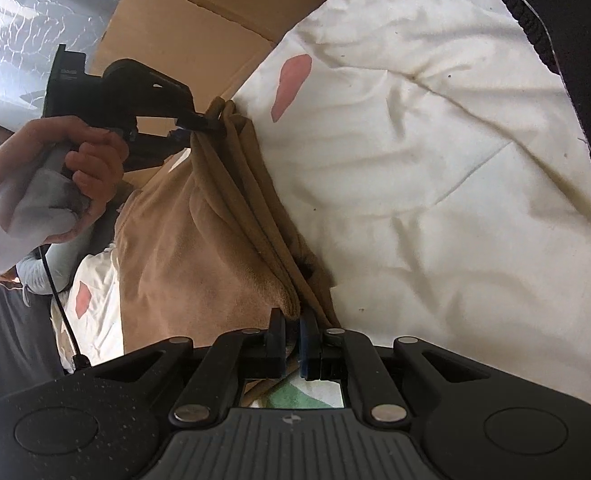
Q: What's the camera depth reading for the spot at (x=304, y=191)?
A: 22.3 centimeters
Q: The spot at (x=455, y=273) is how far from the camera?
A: 12.7 centimeters
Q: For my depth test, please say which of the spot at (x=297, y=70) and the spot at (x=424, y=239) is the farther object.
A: the spot at (x=297, y=70)
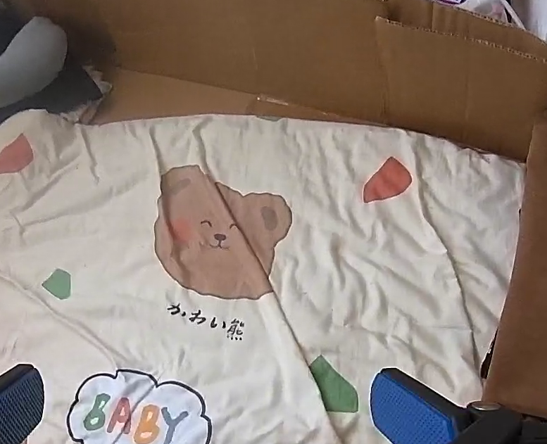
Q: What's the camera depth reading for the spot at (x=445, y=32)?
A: 54.8 centimeters
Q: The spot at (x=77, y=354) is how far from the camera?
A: 59.5 centimeters
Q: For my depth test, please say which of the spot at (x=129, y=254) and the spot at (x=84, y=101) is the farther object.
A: the spot at (x=84, y=101)
